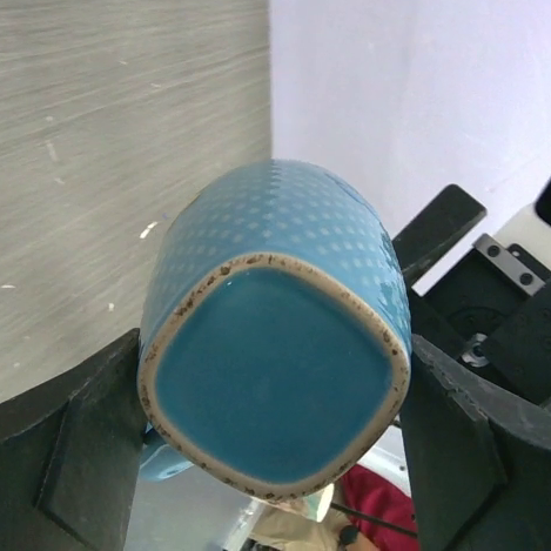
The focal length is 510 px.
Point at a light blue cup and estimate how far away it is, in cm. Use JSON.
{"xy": [274, 368], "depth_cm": 10.3}
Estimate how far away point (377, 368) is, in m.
0.10
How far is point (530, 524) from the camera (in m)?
0.06
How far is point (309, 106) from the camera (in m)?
0.72
